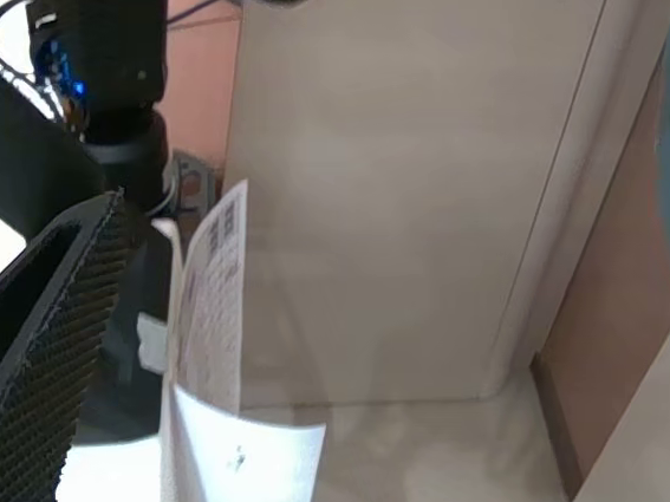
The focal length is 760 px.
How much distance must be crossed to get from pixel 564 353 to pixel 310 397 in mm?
390

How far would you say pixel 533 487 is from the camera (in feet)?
3.584

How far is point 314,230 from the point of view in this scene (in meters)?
0.948

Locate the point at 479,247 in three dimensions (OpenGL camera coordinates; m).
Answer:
(0.191, 0.005, -1.013)

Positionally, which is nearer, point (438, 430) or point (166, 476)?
point (166, 476)

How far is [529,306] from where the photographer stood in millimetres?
1109

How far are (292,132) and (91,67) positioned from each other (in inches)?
14.62

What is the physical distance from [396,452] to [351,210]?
0.426 m

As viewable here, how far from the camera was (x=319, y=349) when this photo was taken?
3.604 ft

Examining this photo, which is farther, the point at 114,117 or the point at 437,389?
the point at 437,389

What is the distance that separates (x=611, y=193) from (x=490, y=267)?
0.610 feet

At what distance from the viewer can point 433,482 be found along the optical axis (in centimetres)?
111.6

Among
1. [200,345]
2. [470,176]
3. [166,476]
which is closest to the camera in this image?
[166,476]

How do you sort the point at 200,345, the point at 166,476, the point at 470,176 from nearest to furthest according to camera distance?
the point at 166,476 → the point at 200,345 → the point at 470,176

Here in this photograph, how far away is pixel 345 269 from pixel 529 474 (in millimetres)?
422

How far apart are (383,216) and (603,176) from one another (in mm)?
281

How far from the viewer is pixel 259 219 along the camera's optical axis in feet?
3.012

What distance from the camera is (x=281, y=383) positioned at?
44.57 inches

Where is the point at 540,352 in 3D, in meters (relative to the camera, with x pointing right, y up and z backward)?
(0.329, -0.163, -1.213)

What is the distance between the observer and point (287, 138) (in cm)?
85.0

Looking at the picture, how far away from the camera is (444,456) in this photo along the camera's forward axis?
114.4cm

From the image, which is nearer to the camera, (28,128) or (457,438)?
(28,128)

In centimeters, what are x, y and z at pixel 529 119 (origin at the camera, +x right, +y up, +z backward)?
(22.5, 15.1, -88.1)
